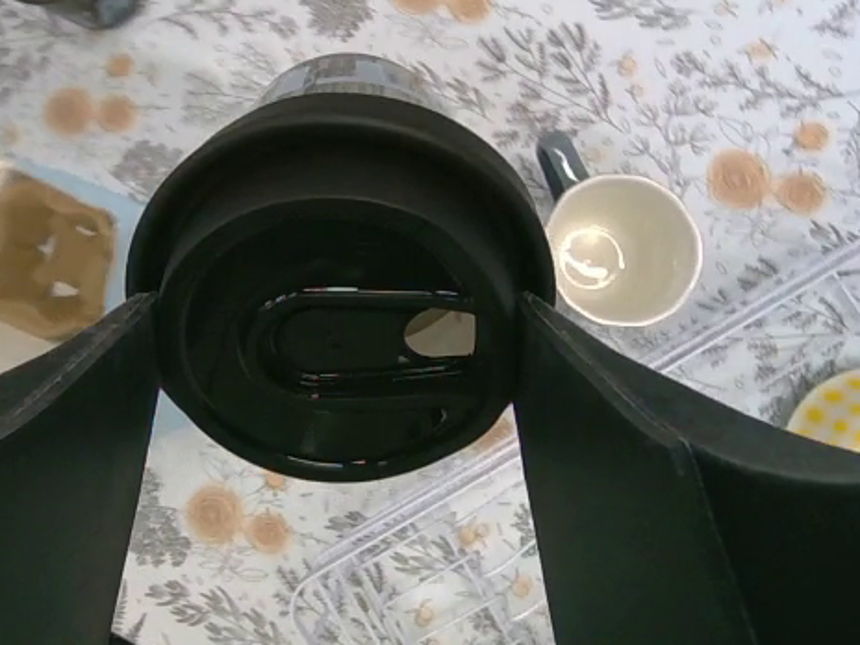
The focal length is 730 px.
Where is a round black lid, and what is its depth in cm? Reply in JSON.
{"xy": [336, 215], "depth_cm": 12.4}
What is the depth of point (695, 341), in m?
0.483
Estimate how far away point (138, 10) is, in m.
0.576
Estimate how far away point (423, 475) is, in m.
0.502
